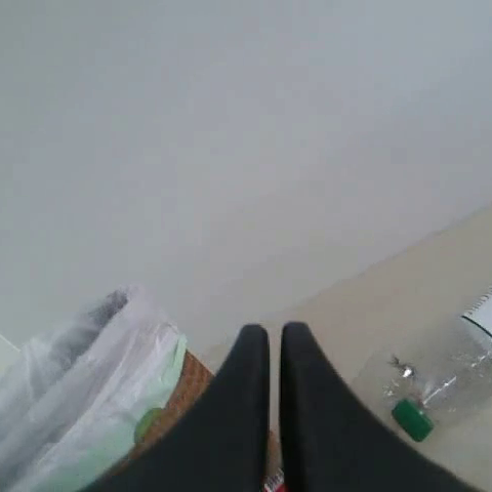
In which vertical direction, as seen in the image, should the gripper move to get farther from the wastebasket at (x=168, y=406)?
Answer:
up
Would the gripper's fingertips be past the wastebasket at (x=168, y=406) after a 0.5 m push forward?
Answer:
yes
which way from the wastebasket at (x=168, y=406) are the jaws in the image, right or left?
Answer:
right
